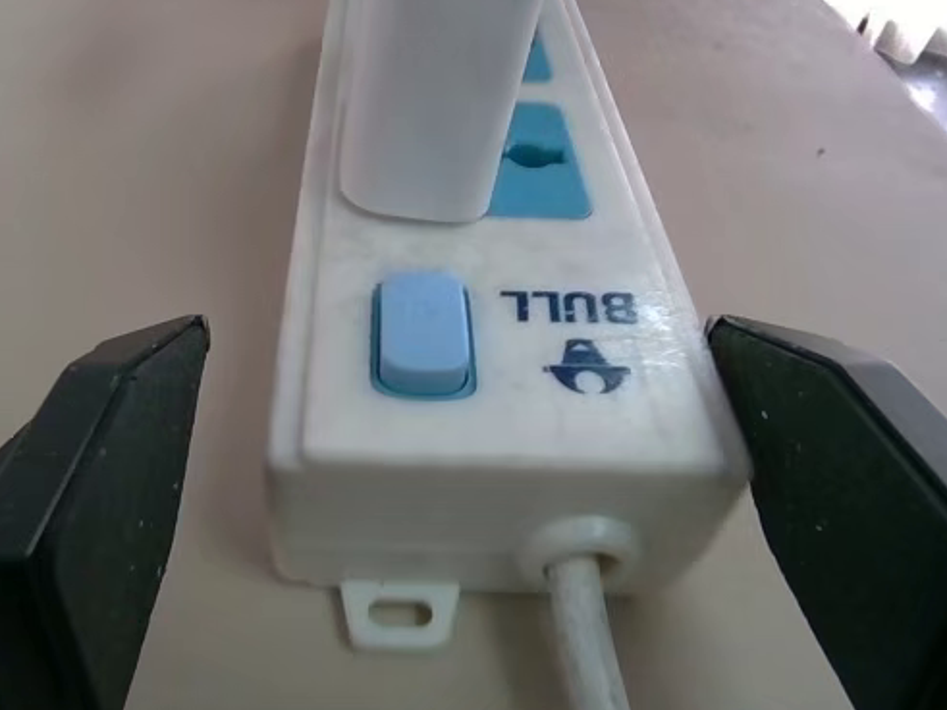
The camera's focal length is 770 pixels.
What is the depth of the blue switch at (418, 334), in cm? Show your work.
True span ≈ 1.2 cm
Opposite edges: (373, 334), (471, 334)
Span in pixels = 471 - 373 = 98 px
Distance from the camera = focal length · true span / span in pixels = 770 · 1.2 / 98 = 9.4 cm
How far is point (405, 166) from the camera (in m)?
0.108
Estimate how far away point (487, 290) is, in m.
0.107
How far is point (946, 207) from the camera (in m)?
0.182
